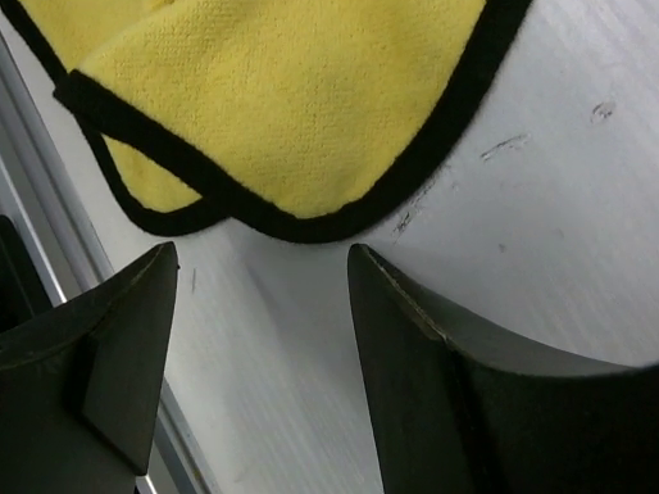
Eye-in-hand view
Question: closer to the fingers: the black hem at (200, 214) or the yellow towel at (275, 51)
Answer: The black hem

